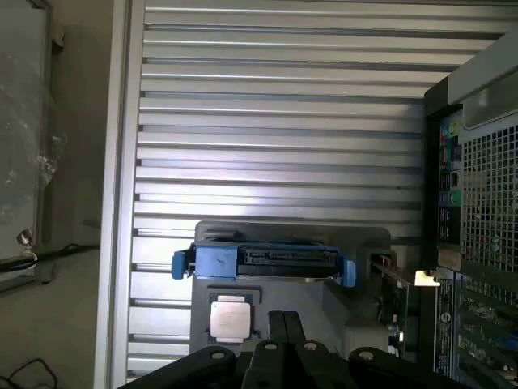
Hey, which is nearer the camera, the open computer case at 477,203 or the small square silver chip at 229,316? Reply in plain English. It looks like the open computer case is nearer.
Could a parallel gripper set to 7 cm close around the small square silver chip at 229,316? yes
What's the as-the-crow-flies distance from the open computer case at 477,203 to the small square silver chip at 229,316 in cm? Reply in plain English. 25.8 cm
